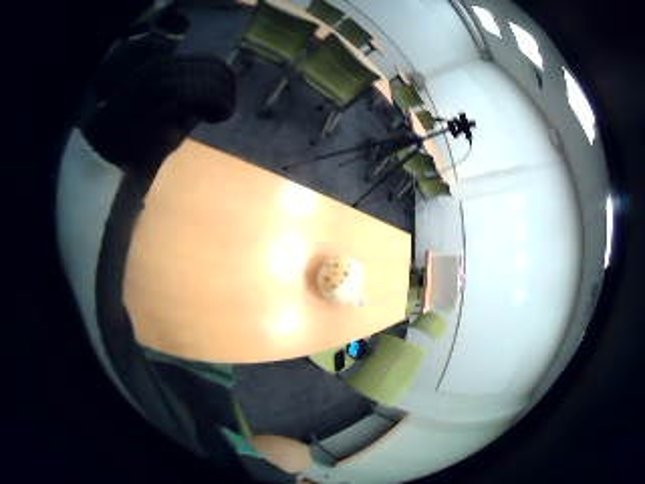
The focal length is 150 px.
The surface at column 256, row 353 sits 26.4 cm from the camera.
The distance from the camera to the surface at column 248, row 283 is 27.6 cm.
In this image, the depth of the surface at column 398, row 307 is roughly 56.6 cm.
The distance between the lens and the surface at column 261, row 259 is 29.4 cm.
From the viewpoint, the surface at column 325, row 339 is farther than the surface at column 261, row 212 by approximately 6.7 cm.
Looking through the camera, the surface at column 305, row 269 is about 34.7 cm away.
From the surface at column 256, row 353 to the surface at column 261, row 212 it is 31.8 cm.
